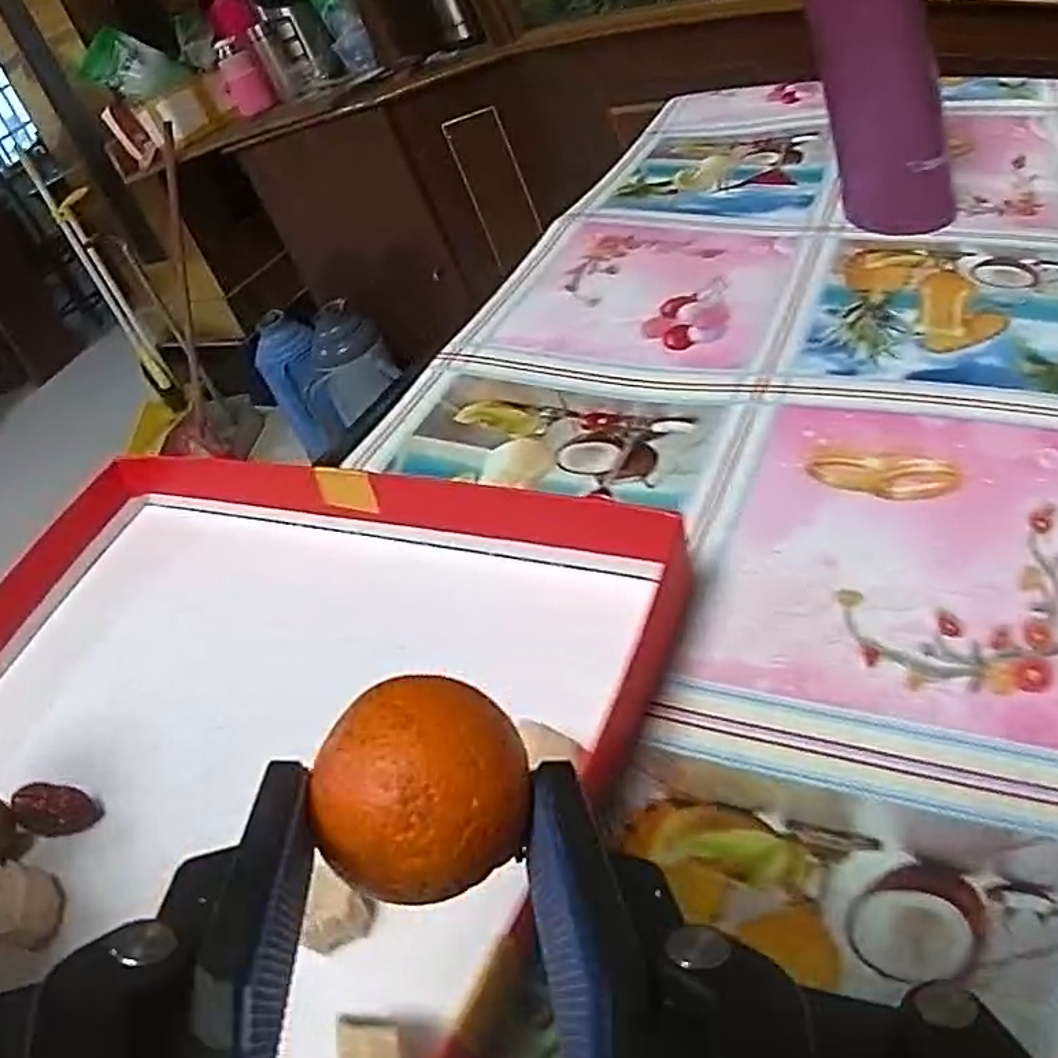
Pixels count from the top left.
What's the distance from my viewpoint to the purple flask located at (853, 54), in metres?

0.290 m

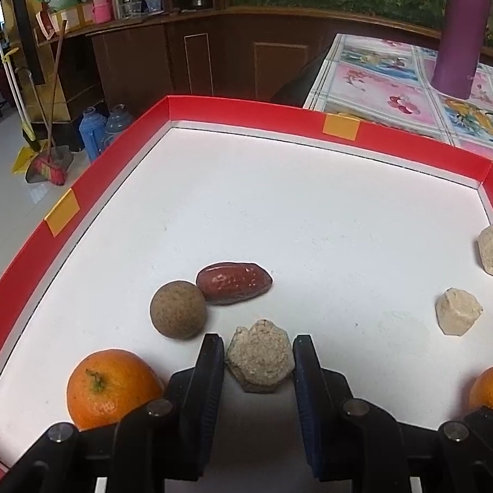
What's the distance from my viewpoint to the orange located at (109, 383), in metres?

0.089 m

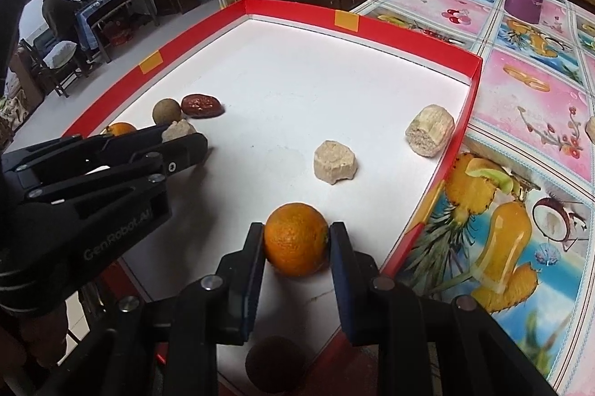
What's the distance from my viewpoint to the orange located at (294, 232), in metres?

0.104 m

